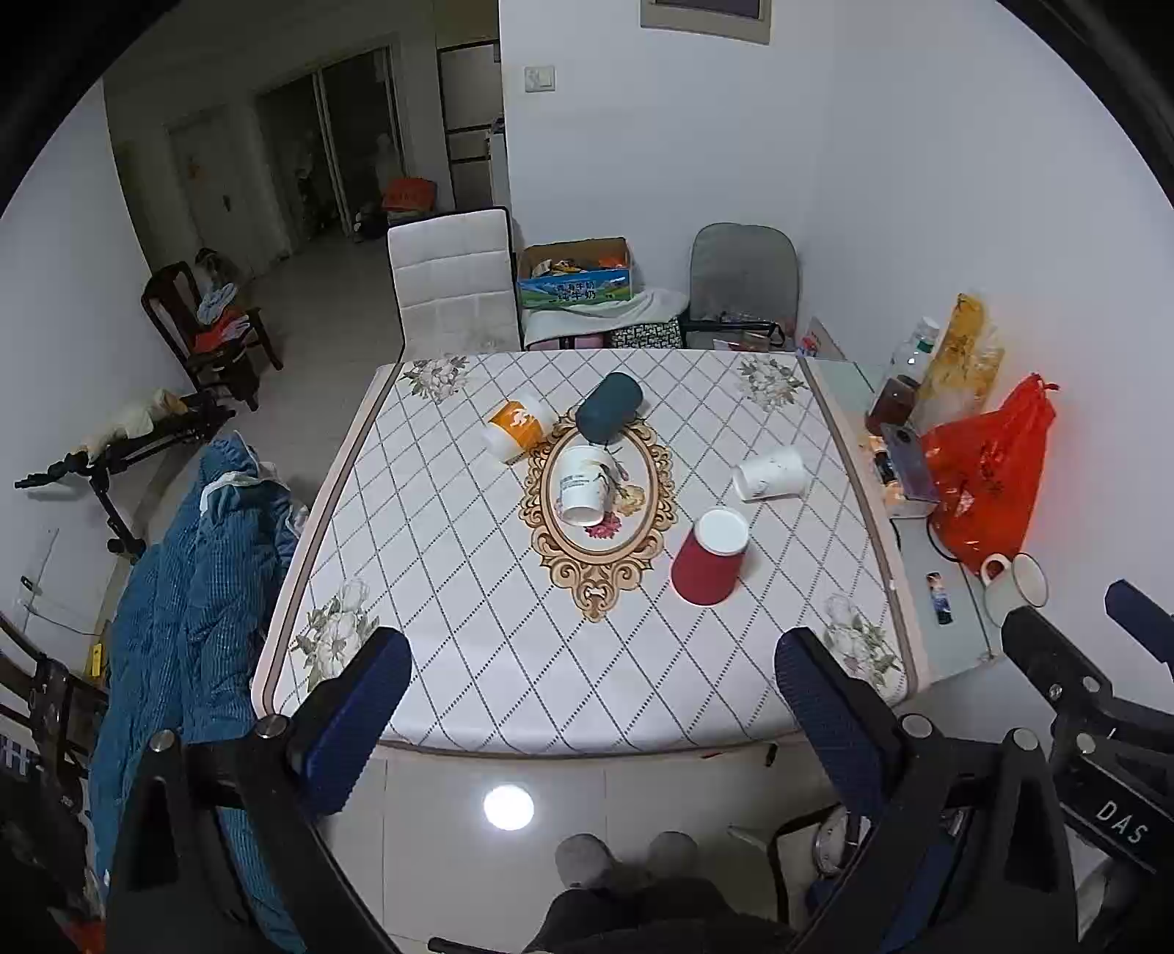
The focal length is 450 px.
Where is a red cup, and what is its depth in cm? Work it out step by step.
Position in the image: (706, 564)
Edge pixels: (681, 548), (740, 564)
Apparent size = sqrt((740 - 681)^2 + (564 - 548)^2) = 61 px
Real size ≈ 6.9 cm
Distance from the camera = focal length * real size / apparent size = 450 * 6.9 / 61 = 50.9 cm
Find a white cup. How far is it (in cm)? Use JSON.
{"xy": [772, 475], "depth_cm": 58.3}
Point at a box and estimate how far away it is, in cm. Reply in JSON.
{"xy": [588, 286], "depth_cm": 123.4}
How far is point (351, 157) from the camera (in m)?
2.943
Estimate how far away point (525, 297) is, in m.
1.282
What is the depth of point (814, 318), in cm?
127.2
